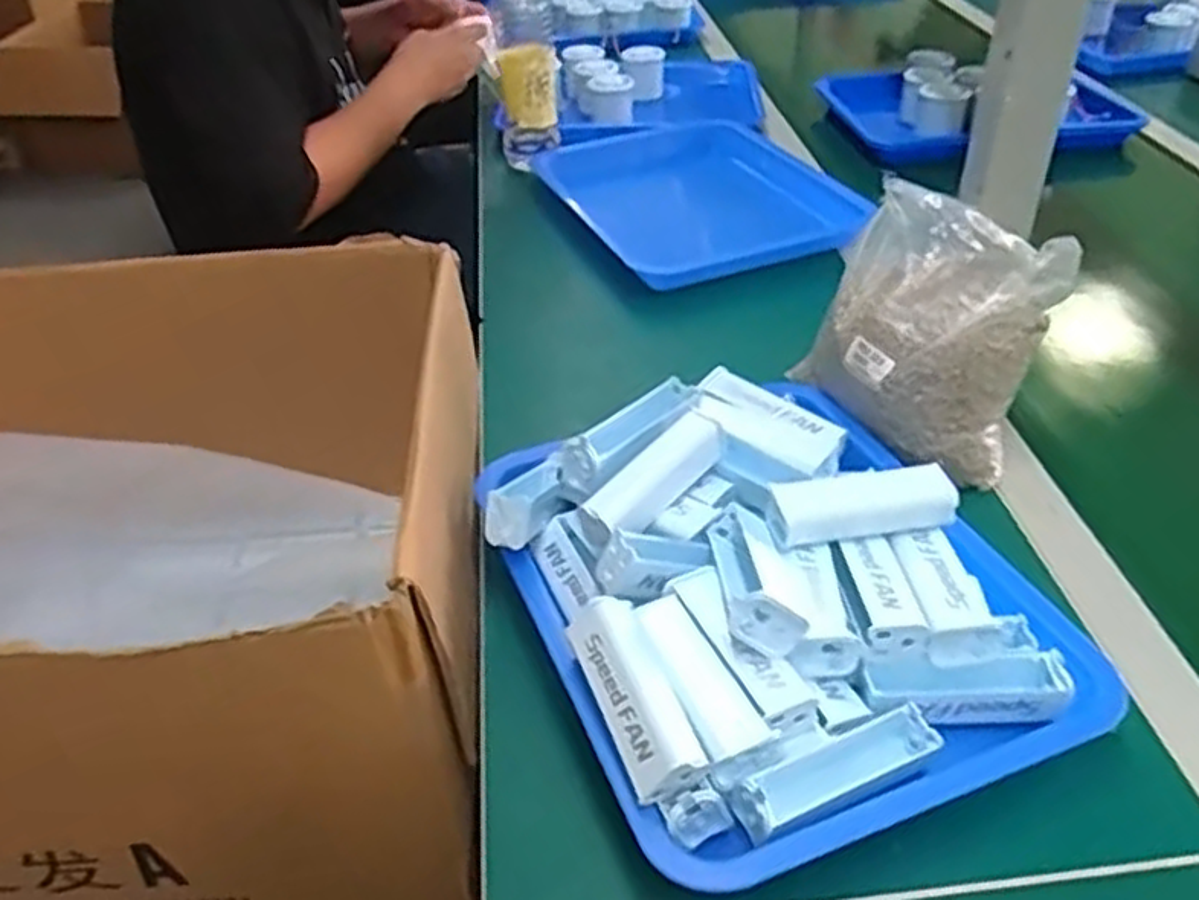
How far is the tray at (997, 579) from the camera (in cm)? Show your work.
Edges: (642, 855), (1104, 655)
Physical size: about 28.4 cm
Size in pixels = sqrt((1104 - 642)^2 + (855 - 655)^2) = 503 px
Focal length: about 980 px
Depth = focal length * physical size / size in pixels = 980 * 28.4 / 503 = 55.3 cm
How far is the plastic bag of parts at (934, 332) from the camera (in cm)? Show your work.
Edges: (978, 210), (886, 444)
Physical size: about 17.1 cm
Size in pixels = sqrt((978 - 886)^2 + (444 - 210)^2) = 251 px
Depth = focal length * physical size / size in pixels = 980 * 17.1 / 251 = 66.8 cm
